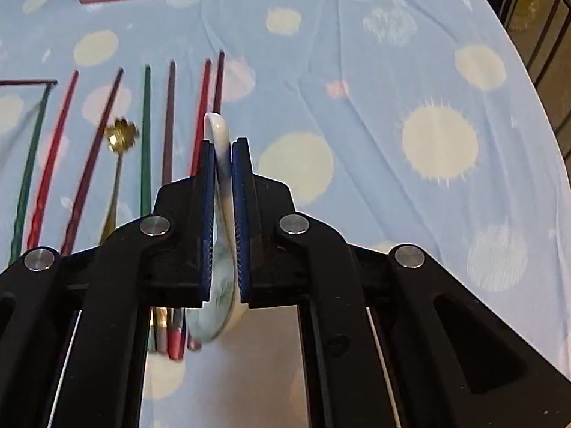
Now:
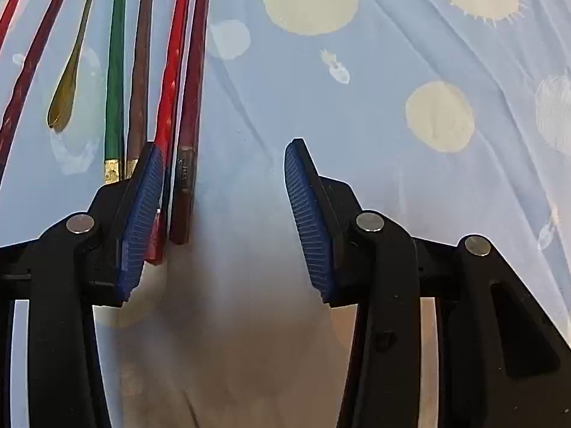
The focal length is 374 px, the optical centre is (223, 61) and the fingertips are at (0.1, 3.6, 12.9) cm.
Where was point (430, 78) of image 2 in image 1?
[380, 240]
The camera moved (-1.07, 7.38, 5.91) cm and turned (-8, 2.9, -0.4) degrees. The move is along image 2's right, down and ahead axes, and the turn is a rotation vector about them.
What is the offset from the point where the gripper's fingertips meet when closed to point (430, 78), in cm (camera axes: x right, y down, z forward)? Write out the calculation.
Same point in image 1: (380, 240)
Lens distortion: too large to triangulate
Depth ~ 15.4 cm
Right of the camera ~ 9.6 cm
Down from the camera ~ 0.8 cm
From the fingertips = (right, down, depth) - fingertips = (9.6, 0.8, 15.4) - (0.1, 3.6, 12.9) = (9.5, -2.8, 2.5) cm
If I closed now, would that point be between the fingertips? no
